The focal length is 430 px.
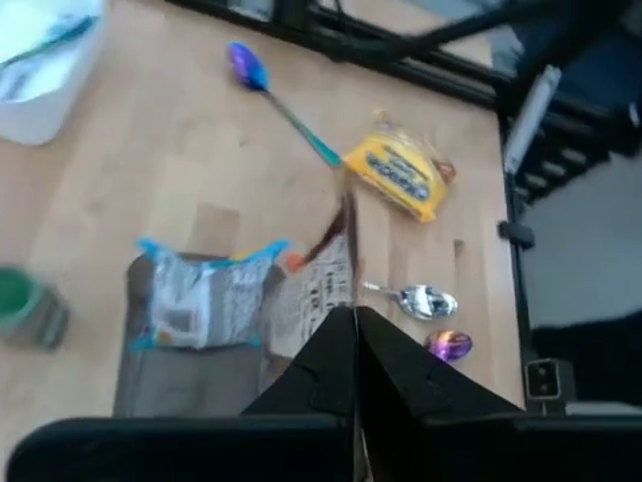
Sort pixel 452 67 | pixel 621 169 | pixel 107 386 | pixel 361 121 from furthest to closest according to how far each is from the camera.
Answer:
pixel 621 169 > pixel 452 67 > pixel 361 121 > pixel 107 386

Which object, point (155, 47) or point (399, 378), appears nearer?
point (399, 378)

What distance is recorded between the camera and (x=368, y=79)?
641 mm

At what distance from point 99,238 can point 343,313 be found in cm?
39.8

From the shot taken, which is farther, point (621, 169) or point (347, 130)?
point (621, 169)

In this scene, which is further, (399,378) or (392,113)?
(392,113)

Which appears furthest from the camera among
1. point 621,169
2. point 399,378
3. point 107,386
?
point 621,169

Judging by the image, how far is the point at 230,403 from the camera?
0.407 m

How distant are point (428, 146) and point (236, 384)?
386mm

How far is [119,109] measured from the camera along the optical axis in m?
0.490

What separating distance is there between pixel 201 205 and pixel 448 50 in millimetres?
492

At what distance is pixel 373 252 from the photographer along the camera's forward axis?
52.7 cm

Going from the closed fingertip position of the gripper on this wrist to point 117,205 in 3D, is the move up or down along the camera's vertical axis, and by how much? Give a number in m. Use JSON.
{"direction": "up", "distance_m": 0.057}

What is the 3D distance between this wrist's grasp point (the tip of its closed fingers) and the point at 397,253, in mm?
438

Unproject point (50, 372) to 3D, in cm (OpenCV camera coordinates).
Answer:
(-23.7, 11.5, 36.7)

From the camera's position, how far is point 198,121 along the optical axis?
0.519 m

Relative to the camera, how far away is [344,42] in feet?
2.054

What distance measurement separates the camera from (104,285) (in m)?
0.411

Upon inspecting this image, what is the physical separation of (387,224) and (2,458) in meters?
0.447

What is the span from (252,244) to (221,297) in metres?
0.135

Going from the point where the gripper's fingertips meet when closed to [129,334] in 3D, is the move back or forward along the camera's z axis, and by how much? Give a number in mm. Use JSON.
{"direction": "forward", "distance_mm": 288}

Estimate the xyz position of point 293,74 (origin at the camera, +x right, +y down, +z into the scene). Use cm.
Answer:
(-3.8, -23.0, 59.8)

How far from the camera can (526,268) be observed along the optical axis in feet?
1.975

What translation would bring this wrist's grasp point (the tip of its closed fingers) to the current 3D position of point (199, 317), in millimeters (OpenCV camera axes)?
(-106, 43, 244)

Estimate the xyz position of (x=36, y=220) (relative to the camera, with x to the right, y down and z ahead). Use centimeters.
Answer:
(-27.9, -2.0, 41.3)

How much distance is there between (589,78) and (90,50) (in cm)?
81.3

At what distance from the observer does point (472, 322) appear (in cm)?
53.5
